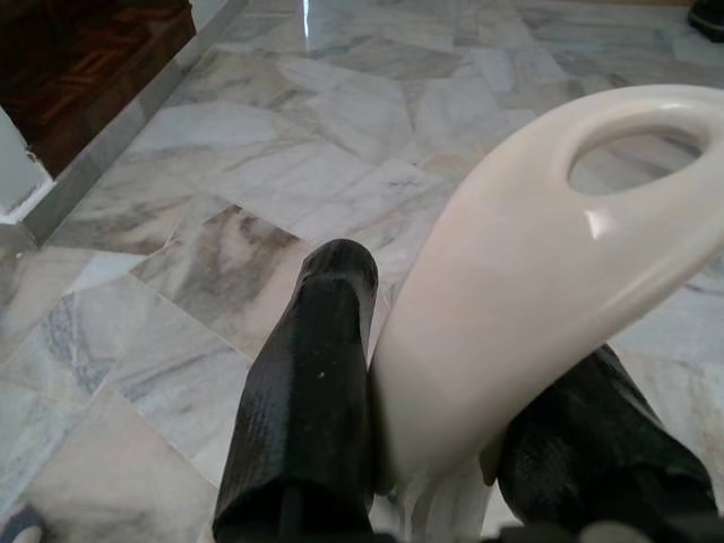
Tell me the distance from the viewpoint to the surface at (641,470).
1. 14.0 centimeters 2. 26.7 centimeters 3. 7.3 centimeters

3. 7.3 centimeters

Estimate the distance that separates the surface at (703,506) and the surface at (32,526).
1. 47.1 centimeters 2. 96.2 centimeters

2. 96.2 centimeters

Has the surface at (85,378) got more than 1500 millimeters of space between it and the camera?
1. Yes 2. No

2. No

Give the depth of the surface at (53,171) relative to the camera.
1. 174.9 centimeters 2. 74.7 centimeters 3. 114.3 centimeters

3. 114.3 centimeters

